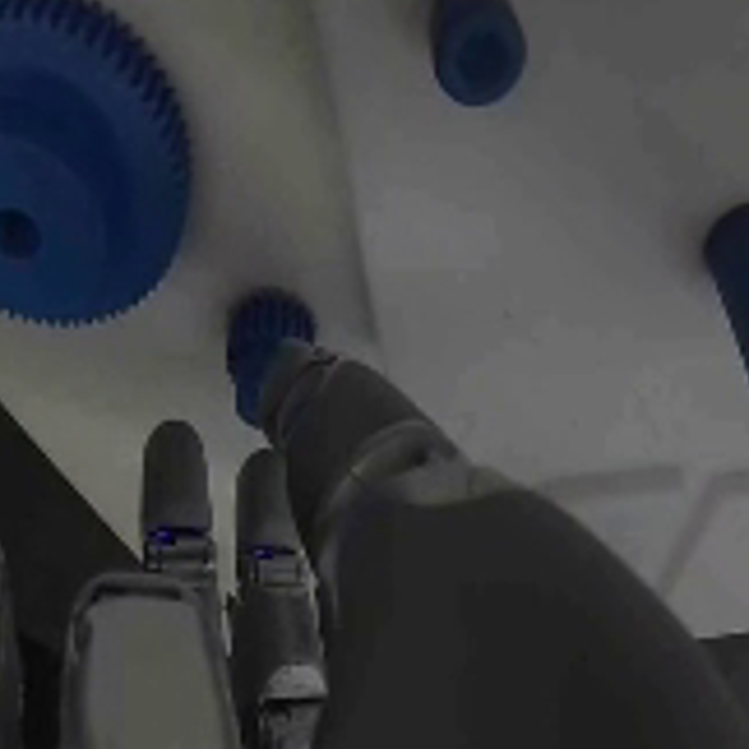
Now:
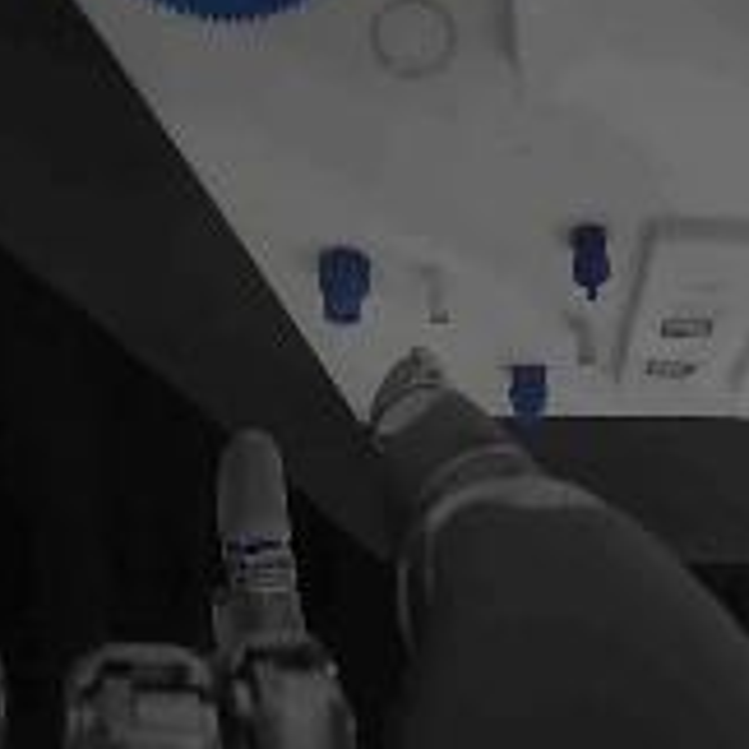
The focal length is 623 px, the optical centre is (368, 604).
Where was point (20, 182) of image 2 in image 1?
out of view
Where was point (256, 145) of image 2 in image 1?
[117, 445]
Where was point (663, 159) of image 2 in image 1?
[553, 424]
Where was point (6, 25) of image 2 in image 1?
out of view
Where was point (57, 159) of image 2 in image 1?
out of view
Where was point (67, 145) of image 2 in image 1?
out of view
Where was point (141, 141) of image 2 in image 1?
out of view
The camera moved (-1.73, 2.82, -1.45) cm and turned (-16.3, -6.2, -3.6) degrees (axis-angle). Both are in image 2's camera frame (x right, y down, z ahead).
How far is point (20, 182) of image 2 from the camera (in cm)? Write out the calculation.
Match in image 1: out of view, so can't triangulate
Estimated depth ≈ 19.1 cm
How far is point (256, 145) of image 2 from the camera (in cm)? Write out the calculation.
Match in image 1: (117, 445)
Lens distortion: too large to triangulate
Estimated depth ≈ 18.4 cm
